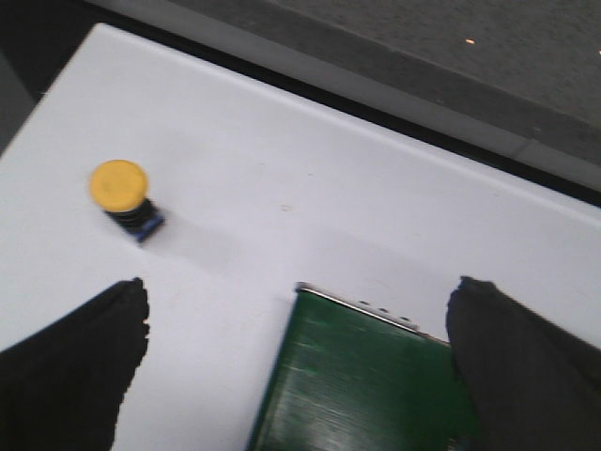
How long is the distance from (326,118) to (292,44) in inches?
3.07

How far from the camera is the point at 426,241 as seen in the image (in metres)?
0.400

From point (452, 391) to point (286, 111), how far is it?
275 mm

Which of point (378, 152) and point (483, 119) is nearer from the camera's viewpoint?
point (483, 119)

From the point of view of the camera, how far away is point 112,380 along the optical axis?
99 millimetres

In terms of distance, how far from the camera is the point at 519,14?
0.392 m

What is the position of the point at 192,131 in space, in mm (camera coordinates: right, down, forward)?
(-98, -66, 413)

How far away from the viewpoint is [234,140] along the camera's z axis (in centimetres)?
41.5

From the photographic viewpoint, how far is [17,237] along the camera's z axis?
0.355 meters

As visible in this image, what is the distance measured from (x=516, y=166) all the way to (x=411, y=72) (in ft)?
0.518

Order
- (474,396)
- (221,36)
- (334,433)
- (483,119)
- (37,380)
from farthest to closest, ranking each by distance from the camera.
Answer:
1. (221,36)
2. (483,119)
3. (334,433)
4. (474,396)
5. (37,380)

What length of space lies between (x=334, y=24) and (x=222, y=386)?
0.926 ft

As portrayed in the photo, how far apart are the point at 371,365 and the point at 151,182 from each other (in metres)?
0.230

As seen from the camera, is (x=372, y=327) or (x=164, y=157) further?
(x=164, y=157)

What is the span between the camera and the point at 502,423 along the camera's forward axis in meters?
0.095

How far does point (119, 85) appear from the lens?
0.423 m

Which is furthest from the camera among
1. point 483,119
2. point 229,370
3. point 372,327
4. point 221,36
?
point 221,36

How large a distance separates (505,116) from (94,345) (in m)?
0.367

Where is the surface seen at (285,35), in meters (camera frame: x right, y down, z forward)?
(-0.013, -0.141, 0.384)

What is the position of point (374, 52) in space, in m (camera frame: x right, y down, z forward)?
(0.057, -0.120, 0.365)

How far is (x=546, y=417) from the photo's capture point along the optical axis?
81 millimetres

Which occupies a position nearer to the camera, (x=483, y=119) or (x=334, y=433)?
(x=334, y=433)

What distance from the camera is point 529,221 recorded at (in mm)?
422
